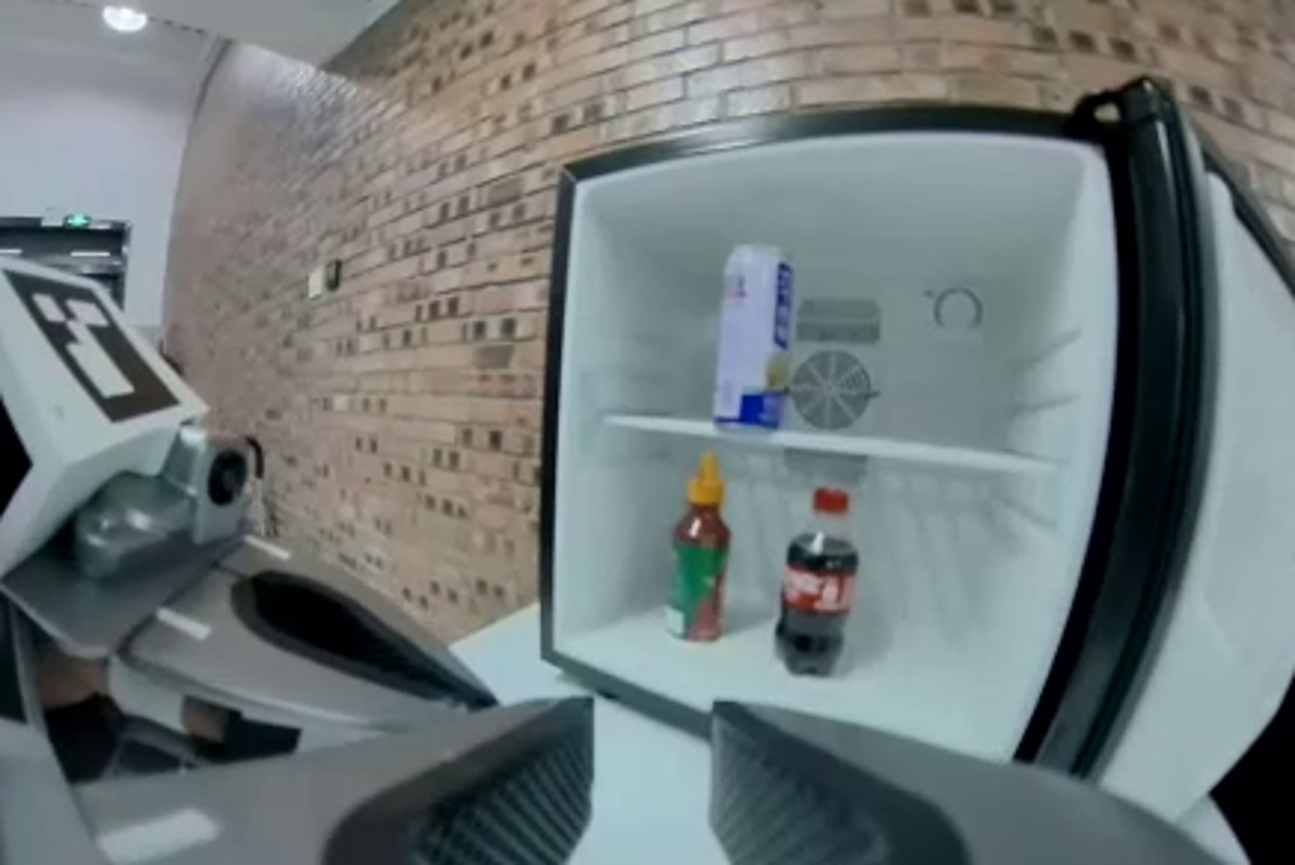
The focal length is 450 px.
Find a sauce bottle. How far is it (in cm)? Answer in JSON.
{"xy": [702, 551], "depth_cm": 40.0}
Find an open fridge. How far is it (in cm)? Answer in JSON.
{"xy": [999, 280], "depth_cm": 34.3}
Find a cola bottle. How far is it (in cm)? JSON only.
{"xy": [818, 584], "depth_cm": 33.8}
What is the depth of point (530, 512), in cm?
94.1
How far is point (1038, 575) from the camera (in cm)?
24.0
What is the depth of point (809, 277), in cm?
44.2
